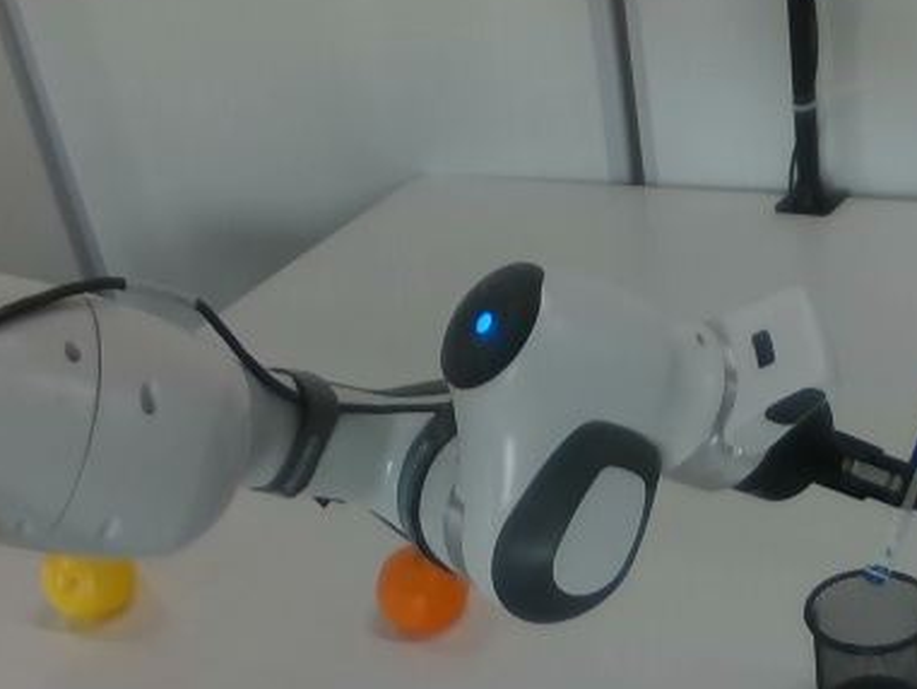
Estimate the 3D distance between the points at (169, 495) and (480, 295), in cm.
20.2
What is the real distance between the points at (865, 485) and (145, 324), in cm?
46.0
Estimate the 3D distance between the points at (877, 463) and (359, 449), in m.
0.316
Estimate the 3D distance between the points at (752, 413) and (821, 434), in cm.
7.9
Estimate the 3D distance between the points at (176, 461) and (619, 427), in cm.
23.2
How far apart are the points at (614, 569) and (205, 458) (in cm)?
23.0
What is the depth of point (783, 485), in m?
0.835
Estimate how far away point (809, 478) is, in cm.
83.8
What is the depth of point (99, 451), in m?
0.568
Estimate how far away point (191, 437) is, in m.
0.593
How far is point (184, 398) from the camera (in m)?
0.591
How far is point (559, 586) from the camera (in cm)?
73.3
